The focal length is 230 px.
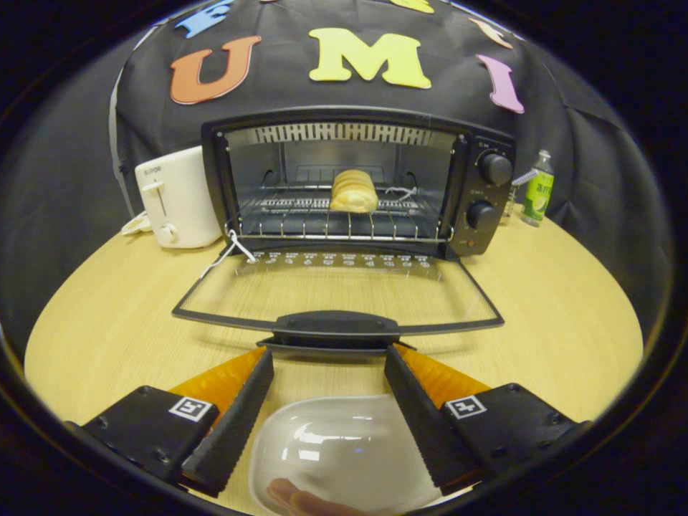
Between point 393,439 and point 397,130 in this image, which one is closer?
point 393,439

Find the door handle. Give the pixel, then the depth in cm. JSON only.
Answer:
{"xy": [335, 326], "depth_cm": 13.4}

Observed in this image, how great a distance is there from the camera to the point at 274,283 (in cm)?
23.3

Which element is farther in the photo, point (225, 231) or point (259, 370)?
point (225, 231)

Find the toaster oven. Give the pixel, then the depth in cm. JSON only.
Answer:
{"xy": [360, 183], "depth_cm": 23.1}

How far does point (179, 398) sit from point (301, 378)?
10.2 cm

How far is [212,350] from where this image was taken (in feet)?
0.52

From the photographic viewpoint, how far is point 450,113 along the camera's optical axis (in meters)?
0.49

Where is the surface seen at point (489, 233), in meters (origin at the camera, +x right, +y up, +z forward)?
(0.164, 0.034, 0.228)

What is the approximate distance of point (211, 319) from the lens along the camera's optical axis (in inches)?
5.21

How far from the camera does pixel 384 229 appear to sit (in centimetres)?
26.4

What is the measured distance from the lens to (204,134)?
0.559 ft

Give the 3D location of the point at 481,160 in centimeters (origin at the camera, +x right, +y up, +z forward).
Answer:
(13.2, 10.8, 17.7)

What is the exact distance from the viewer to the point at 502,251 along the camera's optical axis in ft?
0.96

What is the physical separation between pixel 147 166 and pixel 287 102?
0.45 metres

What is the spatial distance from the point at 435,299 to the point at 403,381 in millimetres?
127

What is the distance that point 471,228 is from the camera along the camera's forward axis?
226 mm

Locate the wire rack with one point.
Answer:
[309, 223]

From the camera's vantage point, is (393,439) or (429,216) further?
(429,216)

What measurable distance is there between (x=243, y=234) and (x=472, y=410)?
26.8 centimetres
